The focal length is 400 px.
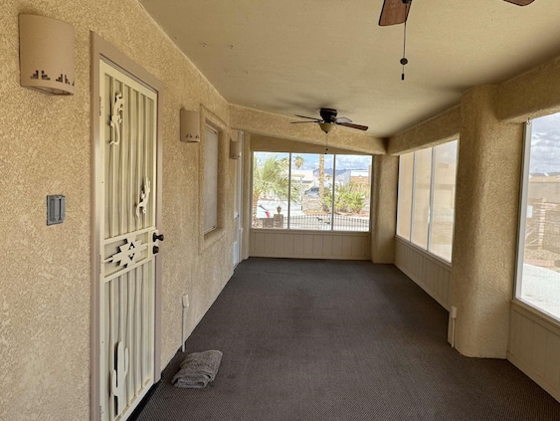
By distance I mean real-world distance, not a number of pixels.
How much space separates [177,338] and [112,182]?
1799mm

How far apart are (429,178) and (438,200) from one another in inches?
20.7

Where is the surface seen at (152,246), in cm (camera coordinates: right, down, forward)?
(-86, 24, 271)

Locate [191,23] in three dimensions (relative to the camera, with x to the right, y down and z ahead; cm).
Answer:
(-56, -119, 257)

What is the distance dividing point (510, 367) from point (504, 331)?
299mm

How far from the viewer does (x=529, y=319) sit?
3127mm

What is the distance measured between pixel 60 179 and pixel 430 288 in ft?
16.7

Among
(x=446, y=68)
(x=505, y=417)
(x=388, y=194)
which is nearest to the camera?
(x=505, y=417)

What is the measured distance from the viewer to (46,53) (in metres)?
1.41

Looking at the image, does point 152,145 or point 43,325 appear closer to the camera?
point 43,325

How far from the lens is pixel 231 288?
223 inches

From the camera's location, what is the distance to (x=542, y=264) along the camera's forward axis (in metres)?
3.04

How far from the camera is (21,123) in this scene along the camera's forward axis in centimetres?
143

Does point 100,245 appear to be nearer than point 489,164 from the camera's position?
Yes

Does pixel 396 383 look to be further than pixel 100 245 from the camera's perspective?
Yes

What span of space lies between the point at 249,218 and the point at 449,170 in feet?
13.7

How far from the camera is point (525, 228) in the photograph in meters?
3.28

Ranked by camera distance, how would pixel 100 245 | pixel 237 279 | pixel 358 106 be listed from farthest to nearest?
pixel 237 279, pixel 358 106, pixel 100 245

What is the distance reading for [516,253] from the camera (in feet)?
10.9

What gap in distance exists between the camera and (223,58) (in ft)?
10.8

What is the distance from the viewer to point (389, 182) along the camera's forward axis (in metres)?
7.55

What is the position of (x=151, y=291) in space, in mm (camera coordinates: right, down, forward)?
(-886, 558, 2770)

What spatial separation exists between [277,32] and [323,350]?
2.65 meters
